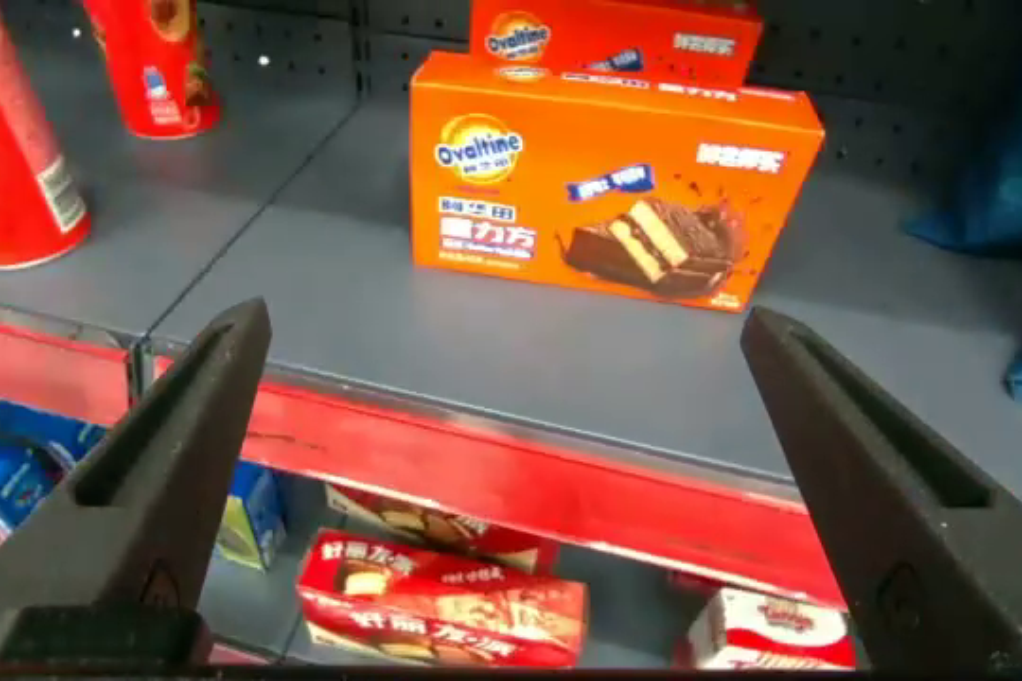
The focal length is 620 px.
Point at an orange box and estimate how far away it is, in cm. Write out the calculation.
Location: (606, 182)
Edge pixels: (411, 162), (791, 205)
Size in the image = sqrt((791 - 411)**2 + (205 - 162)**2) = 382 px
True size ~ 18.6 cm
Distance from the camera = focal length * true size / size in the image = 620 * 18.6 / 382 = 30.2 cm
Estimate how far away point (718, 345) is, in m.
0.315
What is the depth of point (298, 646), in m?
0.578
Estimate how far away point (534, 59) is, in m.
0.416
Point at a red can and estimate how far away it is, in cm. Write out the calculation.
Location: (148, 34)
Edge pixels: (110, 74), (203, 54)
Size in the image = sqrt((203 - 110)**2 + (74 - 54)**2) = 95 px
True size ~ 6.1 cm
Distance from the camera = focal length * true size / size in the image = 620 * 6.1 / 95 = 39.8 cm
